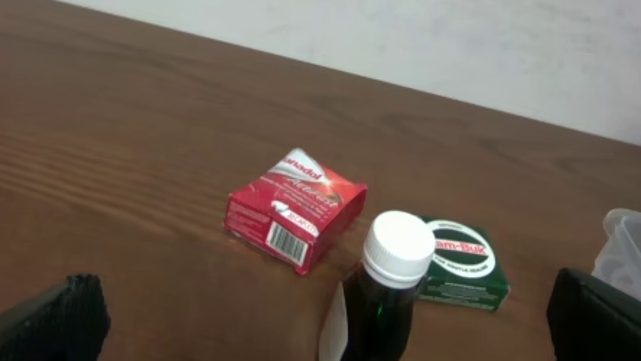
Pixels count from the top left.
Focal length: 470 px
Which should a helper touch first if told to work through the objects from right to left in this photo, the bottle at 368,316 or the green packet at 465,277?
the green packet
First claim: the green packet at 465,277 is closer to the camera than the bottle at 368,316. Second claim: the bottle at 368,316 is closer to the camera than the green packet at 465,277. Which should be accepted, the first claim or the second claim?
the second claim
